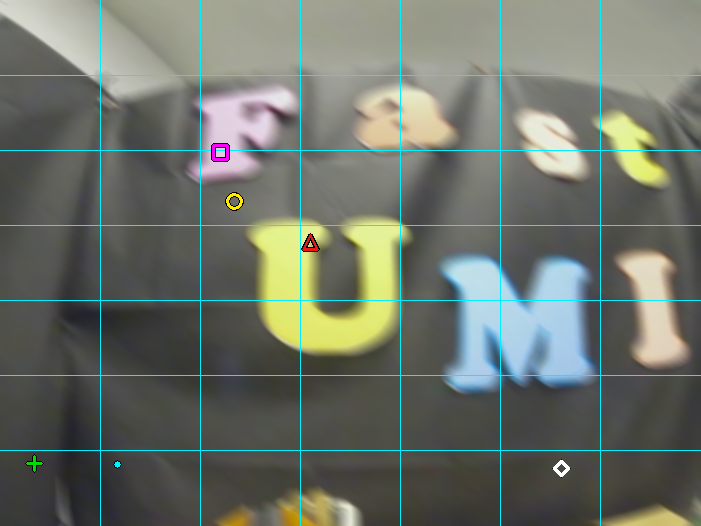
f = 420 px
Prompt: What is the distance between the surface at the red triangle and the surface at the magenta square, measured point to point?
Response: 41.9 centimetres

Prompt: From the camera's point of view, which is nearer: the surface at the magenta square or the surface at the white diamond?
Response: the surface at the white diamond

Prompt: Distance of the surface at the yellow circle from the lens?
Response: 100.7 centimetres

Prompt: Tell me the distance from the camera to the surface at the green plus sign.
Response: 65.1 centimetres

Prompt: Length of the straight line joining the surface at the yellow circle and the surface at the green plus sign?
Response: 92.0 centimetres

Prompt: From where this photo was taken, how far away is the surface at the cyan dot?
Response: 76.8 centimetres

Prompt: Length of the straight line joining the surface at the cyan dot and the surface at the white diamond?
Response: 105.7 centimetres

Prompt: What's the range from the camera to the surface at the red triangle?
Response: 94.4 centimetres

